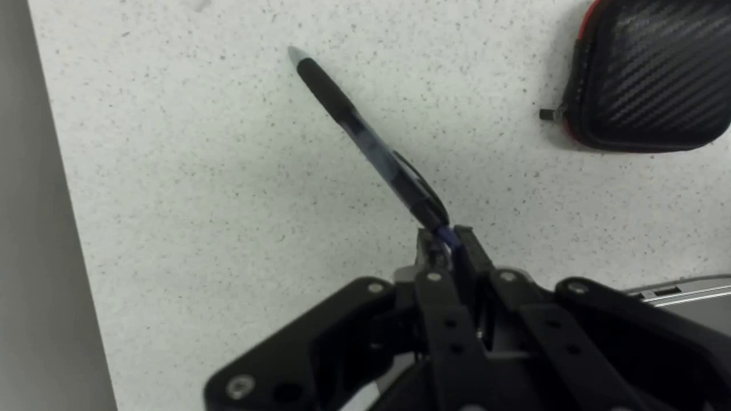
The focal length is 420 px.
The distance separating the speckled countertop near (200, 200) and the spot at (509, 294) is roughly 20.9 centimetres.
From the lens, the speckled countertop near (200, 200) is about 26.5 centimetres away.
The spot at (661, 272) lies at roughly 25.3 centimetres from the camera.
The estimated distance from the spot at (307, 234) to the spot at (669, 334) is 20.1 centimetres.
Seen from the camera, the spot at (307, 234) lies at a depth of 26.8 centimetres.
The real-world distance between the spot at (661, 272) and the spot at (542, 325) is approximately 20.8 centimetres.
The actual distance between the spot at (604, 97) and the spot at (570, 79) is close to 1.8 centimetres.
